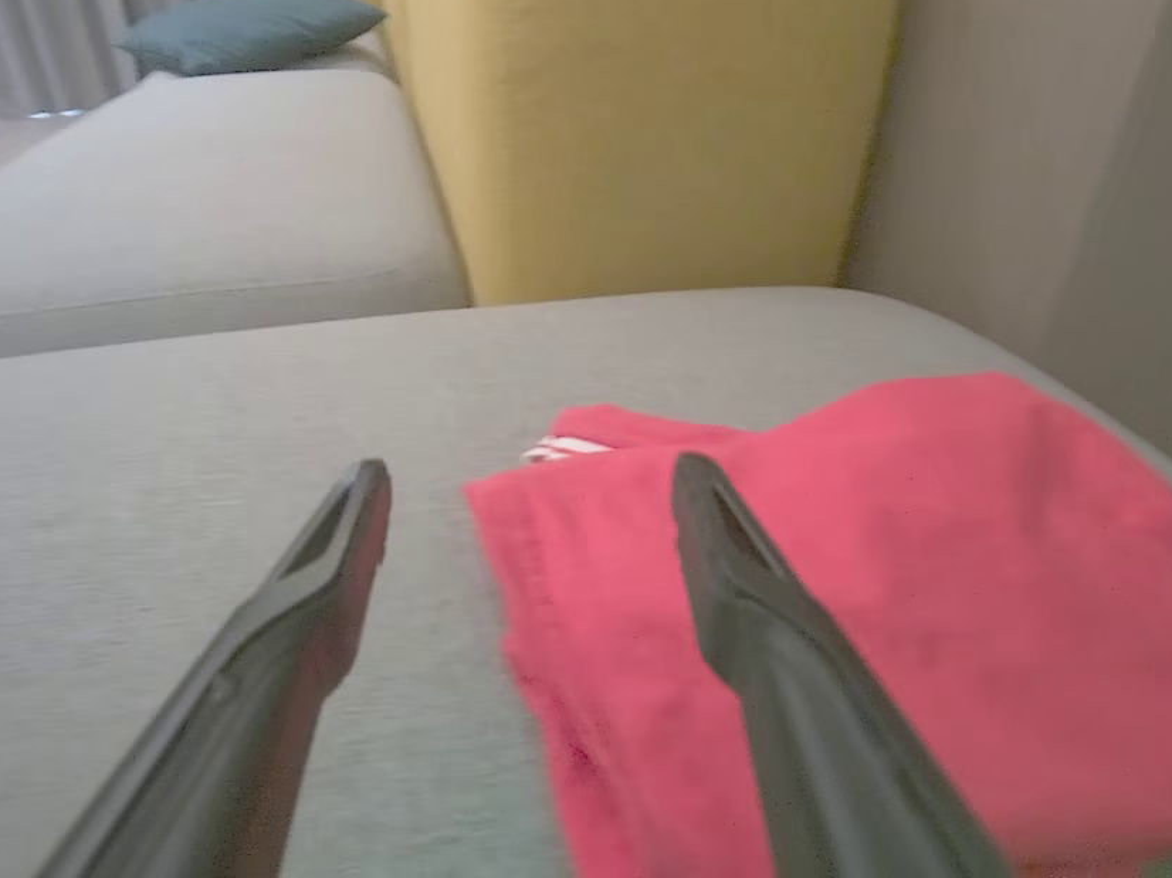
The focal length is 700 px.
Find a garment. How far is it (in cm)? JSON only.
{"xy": [1140, 717], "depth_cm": 15.5}
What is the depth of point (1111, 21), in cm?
36.3
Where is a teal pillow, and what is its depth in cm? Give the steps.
Location: (257, 29)
Endpoints: (127, 51), (379, 9)
Apparent size = sqrt((379 - 127)^2 + (51 - 9)^2) = 255 px
Physical size ≈ 57.3 cm
Distance = focal length * physical size / apparent size = 700 * 57.3 / 255 = 157.3 cm
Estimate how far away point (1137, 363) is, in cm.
44.0
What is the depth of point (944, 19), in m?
0.468
